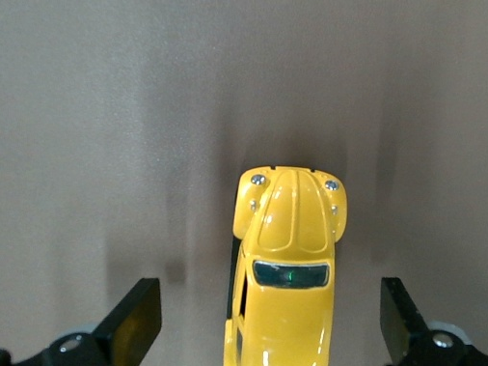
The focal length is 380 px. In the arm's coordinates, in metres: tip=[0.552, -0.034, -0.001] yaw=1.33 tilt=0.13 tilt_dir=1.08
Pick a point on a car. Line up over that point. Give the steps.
Car: at (284, 274)
Where the gripper would land: (271, 284)
Gap right in the image ≈ 0.005 m
Gap up in the image ≈ 0.015 m
Image right, in the arm's axes = (cos(yaw), sin(yaw)) = (cos(1.33), sin(1.33)) = (0.238, 0.971)
Image up, in the arm's axes = (-sin(yaw), cos(yaw)) = (-0.971, 0.238)
Move = gap right · image right + gap up · image up = 0.005 · (0.238, 0.971) + 0.015 · (-0.971, 0.238) = (-0.013, 0.008) m
New position = tip + move = (0.552, -0.034) + (-0.013, 0.008) = (0.539, -0.026) m
Distance to move = √((-0.013)² + 0.008²) = 0.015 m
Lined up before the move (within 0.02 m)? 0.015 < 0.02, so yes
